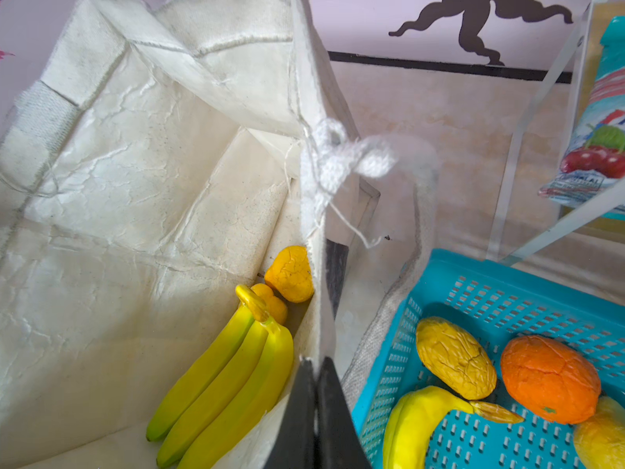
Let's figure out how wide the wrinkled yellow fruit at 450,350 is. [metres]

0.052 m

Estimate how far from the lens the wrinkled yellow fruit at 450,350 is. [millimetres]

264 mm

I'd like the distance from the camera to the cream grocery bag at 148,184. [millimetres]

249 mm

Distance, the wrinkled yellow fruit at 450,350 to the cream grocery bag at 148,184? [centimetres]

33.2 cm

